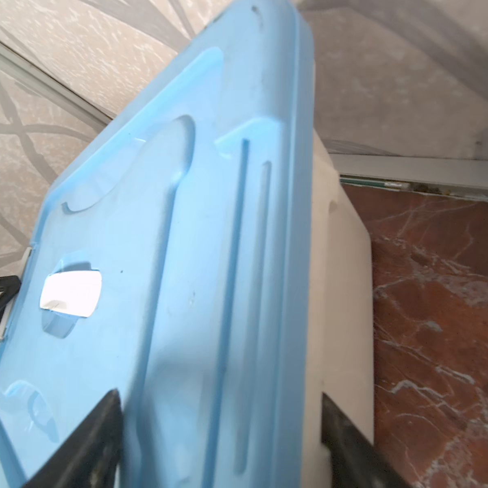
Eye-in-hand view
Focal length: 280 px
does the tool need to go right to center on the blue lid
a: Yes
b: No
b
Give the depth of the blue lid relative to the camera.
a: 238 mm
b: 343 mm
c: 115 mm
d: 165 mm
c
